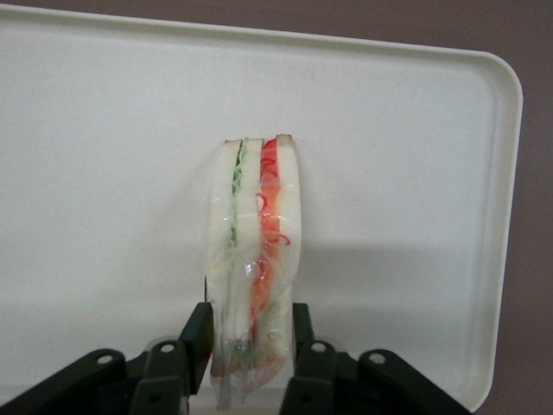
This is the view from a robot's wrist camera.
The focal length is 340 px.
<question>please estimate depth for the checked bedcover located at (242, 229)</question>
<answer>I can't tell, because I don't see any checked bedcover.</answer>
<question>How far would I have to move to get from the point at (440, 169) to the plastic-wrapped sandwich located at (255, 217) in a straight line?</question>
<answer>That's roughly 15.5 cm.</answer>
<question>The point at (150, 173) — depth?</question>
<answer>Estimated at 22.5 cm.</answer>
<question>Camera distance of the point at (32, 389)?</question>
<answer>Depth: 9.4 cm.</answer>
